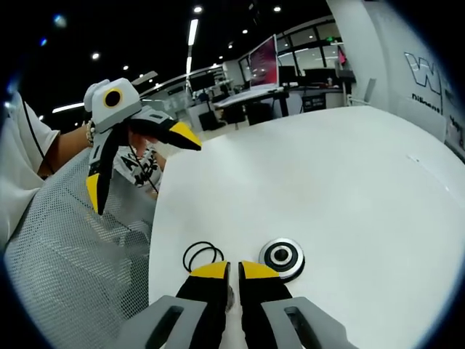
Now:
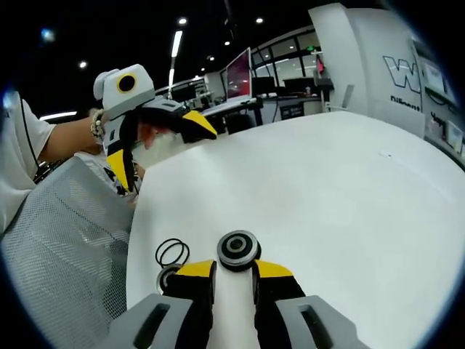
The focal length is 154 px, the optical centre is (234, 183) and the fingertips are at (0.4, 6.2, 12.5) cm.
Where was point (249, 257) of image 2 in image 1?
[294, 270]
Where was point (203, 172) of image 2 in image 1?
[227, 165]
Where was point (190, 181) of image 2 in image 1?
[215, 175]
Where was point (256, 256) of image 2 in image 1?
[301, 268]
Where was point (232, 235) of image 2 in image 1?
[276, 243]
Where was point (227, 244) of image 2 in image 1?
[270, 254]
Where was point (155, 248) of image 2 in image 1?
[181, 251]
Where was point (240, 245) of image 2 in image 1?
[286, 256]
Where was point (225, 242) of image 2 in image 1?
[268, 251]
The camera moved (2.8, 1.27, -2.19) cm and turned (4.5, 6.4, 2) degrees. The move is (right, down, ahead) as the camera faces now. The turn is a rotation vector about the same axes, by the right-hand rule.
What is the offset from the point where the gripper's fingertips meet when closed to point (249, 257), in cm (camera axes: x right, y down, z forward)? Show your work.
Same point in image 1: (294, 270)
Lens distortion: too large to triangulate
Estimated depth ≈ 12.8 cm
Right of the camera ≈ 1.3 cm
Down from the camera ≈ 6.8 cm
Offset = (right, down, depth) - fingertips = (1.3, 6.8, 12.8) - (0.4, 6.2, 12.5) = (0.9, 0.6, 0.3) cm
Between the fingers? yes
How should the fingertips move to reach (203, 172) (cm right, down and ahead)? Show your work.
Same point in image 1: (227, 165)
Lens distortion: too large to triangulate
Estimated depth ≈ 33.1 cm
Right of the camera ≈ -7.0 cm
Down from the camera ≈ -2.3 cm
Offset = (right, down, depth) - fingertips = (-7.0, -2.3, 33.1) - (0.4, 6.2, 12.5) = (-7.4, -8.5, 20.6) cm
Between the fingers? no
